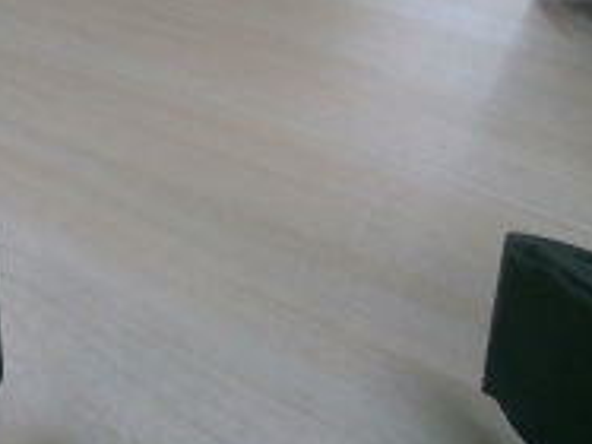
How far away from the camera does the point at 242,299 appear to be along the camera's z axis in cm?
12.5

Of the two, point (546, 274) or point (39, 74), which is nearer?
point (546, 274)

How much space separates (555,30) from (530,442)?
0.119 meters

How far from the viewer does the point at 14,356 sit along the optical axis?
113 mm

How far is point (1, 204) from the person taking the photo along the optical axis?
0.133 meters

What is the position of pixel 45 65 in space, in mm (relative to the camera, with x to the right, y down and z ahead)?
(-61, -38, 161)

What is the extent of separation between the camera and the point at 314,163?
0.147 m

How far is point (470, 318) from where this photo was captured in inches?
5.00

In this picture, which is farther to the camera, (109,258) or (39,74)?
(39,74)

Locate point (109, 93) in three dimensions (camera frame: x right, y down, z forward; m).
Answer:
(-0.044, -0.030, 0.156)

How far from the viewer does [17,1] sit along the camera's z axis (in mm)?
176

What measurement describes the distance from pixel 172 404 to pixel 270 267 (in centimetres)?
3.2

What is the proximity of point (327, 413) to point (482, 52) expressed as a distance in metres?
0.101

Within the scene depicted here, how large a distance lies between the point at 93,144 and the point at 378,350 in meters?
0.074

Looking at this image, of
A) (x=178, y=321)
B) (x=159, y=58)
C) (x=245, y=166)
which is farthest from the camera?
(x=159, y=58)

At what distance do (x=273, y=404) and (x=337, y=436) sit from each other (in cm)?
1.1

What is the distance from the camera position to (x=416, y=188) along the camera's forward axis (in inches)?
5.70

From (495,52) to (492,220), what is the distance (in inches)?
2.07

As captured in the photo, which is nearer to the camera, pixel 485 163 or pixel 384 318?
pixel 384 318

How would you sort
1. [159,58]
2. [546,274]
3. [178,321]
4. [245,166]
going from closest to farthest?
[546,274] → [178,321] → [245,166] → [159,58]

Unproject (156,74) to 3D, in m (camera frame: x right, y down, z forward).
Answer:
(-0.033, -0.035, 0.161)

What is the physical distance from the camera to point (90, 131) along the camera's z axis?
0.486ft

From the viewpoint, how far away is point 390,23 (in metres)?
0.179
